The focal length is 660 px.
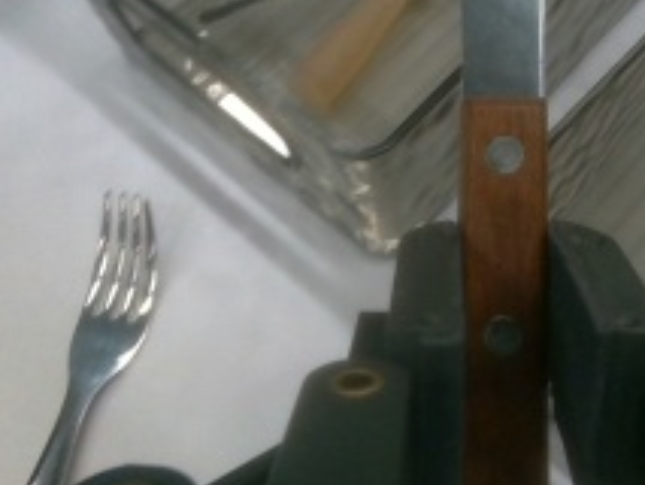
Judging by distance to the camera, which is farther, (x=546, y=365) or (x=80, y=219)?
(x=80, y=219)

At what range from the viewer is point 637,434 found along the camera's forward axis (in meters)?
0.067

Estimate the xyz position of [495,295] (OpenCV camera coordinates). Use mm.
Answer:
(23, 7, 84)

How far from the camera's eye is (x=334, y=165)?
0.180 m

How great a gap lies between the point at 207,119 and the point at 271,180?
0.113ft

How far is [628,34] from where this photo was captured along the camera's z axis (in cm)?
25.0

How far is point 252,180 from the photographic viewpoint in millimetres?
256

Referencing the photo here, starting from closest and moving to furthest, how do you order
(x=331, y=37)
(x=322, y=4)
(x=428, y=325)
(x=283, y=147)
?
1. (x=428, y=325)
2. (x=283, y=147)
3. (x=331, y=37)
4. (x=322, y=4)

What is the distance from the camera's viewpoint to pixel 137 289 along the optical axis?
246mm

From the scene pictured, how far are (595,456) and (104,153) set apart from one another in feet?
0.781

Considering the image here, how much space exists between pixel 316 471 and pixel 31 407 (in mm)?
204

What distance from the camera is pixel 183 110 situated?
27.3 centimetres

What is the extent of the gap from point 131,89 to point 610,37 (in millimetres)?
195

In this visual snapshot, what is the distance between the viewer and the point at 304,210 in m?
0.248

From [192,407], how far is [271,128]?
9.5cm

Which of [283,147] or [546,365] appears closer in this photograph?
[546,365]

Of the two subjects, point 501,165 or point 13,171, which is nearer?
point 501,165

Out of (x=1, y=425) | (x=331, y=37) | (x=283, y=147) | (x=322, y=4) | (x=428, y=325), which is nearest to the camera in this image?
(x=428, y=325)

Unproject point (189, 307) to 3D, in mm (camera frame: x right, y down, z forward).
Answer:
(-44, 22, 240)

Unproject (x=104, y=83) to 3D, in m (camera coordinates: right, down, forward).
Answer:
(-0.086, -0.065, 0.285)

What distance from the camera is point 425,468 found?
7.1cm

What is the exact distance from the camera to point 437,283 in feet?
0.258

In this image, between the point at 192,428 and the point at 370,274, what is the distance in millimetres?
76
